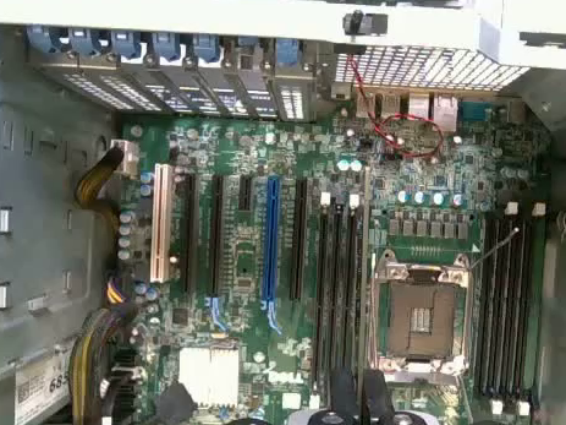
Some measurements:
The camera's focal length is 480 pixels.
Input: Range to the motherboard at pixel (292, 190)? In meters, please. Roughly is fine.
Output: The motherboard at pixel (292, 190) is at a depth of 0.36m.
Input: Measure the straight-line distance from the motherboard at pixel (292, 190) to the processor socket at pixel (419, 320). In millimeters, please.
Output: The distance of the motherboard at pixel (292, 190) from the processor socket at pixel (419, 320) is about 136mm.
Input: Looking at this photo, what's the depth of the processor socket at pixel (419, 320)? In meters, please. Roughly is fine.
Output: Relative to the camera, the processor socket at pixel (419, 320) sits at a depth of 0.35m.
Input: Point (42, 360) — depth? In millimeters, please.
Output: Point (42, 360) sits 285mm from the camera.
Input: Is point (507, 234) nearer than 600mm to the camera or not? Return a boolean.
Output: true
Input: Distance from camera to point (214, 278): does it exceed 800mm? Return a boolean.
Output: false
